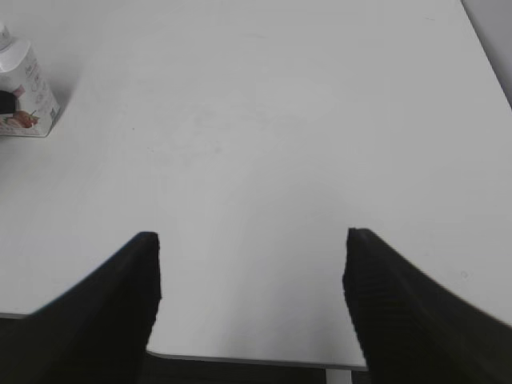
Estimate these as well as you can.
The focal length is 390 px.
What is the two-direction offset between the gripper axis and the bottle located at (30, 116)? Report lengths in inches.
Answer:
left 9.3 in / down 1.7 in
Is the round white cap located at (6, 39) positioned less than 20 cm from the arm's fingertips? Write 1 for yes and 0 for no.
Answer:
0
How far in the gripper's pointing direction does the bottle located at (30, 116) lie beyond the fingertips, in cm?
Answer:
32.5 cm
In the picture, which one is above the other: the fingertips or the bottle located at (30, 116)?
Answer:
the bottle located at (30, 116)
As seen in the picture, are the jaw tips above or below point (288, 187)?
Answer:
below
